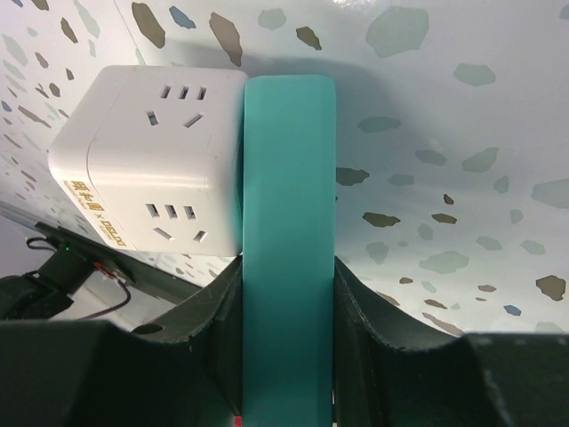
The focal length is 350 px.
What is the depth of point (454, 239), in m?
0.163
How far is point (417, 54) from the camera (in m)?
0.108
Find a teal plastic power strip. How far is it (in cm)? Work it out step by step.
Location: (289, 142)
Edge pixels: (244, 251), (333, 251)
Apparent span = 333 − 244 = 89 px
True span ≈ 2.9 cm
Distance = focal length × true span ÷ apparent span = 350 × 2.9 ÷ 89 = 11.4 cm
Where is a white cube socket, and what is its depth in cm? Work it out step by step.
Location: (145, 156)
Edge pixels: (49, 155), (241, 163)
Apparent span = √((241 − 49)² + (163 − 155)²) = 192 px
True span ≈ 5.8 cm
Distance = focal length × true span ÷ apparent span = 350 × 5.8 ÷ 192 = 10.6 cm
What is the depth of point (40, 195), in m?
0.456
